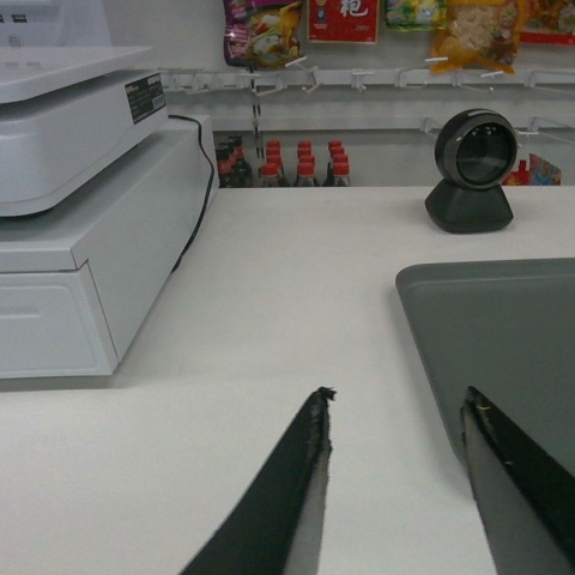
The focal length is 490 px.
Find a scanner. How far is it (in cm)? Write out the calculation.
Position in the image: (473, 170)
Edges: (467, 232), (476, 109)
Size in the image = sqrt((476 - 467)**2 + (232 - 109)**2) = 123 px
Actual size ~ 14.0 cm
Depth = focal length * actual size / size in the image = 490 * 14.0 / 123 = 55.8 cm
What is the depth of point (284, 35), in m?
1.022
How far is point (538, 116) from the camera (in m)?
1.185
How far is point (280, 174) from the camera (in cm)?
98.8
